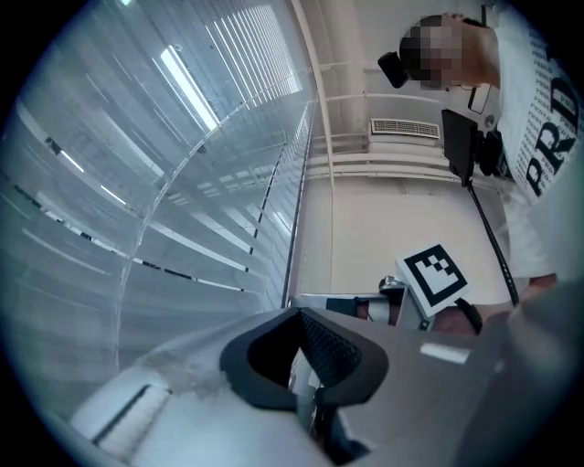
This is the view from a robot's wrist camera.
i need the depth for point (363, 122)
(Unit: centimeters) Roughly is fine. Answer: About 121 cm
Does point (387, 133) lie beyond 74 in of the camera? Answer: No
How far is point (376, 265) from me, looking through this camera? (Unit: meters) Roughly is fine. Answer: About 1.27 m
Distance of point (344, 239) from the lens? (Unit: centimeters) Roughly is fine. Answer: About 144 cm
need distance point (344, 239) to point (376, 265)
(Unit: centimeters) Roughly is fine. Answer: About 43 cm
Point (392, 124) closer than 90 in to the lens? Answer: Yes
